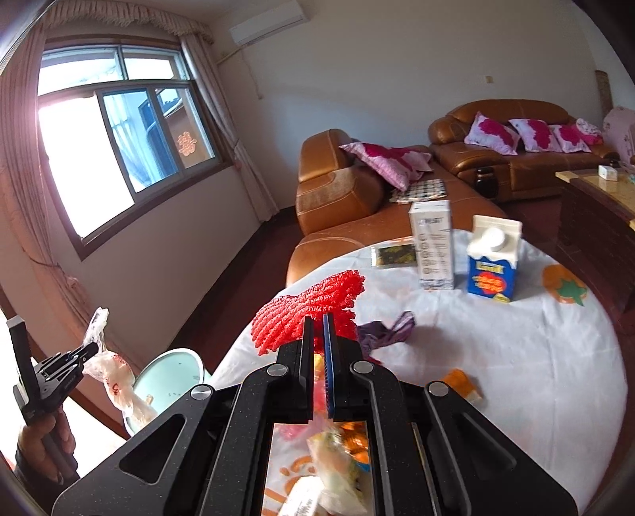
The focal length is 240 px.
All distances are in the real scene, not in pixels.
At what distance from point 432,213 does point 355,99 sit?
2.440 metres

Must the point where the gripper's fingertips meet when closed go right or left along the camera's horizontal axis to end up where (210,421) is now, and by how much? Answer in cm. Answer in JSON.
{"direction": "left", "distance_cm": 3.3}

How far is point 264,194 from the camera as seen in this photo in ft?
8.551

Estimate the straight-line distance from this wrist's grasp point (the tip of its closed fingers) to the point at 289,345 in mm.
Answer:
34

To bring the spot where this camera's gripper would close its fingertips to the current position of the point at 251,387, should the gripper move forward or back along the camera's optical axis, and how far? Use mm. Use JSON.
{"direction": "back", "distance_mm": 61}

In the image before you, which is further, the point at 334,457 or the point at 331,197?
the point at 331,197

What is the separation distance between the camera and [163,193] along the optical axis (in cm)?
146.6

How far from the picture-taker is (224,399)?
0.227 feet

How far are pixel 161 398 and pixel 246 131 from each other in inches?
106.88

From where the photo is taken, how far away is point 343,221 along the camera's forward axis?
1.247 m

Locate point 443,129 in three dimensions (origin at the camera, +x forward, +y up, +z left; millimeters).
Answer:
(1851, 1251, -1229)

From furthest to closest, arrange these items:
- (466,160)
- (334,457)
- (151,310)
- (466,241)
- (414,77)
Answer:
(414,77) > (466,160) > (151,310) > (466,241) > (334,457)

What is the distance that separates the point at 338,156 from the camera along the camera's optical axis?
4.442 ft

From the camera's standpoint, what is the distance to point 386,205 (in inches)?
49.63

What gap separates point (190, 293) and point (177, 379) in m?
1.282

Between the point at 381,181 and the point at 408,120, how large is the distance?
135.8cm

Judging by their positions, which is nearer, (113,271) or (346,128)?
(113,271)

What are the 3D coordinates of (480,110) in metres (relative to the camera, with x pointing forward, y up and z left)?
(1.632, 1.467, -1.623)

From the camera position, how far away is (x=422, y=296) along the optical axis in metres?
0.343

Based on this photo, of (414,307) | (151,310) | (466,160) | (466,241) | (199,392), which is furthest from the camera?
(466,160)

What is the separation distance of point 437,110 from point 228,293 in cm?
272.9

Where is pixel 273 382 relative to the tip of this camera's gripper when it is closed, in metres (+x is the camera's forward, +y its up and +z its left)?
(-0.058, -0.003, 0.014)

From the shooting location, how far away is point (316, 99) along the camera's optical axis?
7.125ft

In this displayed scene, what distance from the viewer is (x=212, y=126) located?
210.6 cm

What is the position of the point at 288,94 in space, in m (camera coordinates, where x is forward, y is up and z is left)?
(2.174, 1.772, 0.277)

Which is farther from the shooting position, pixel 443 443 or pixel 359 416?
pixel 359 416

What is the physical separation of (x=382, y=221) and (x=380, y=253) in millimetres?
697
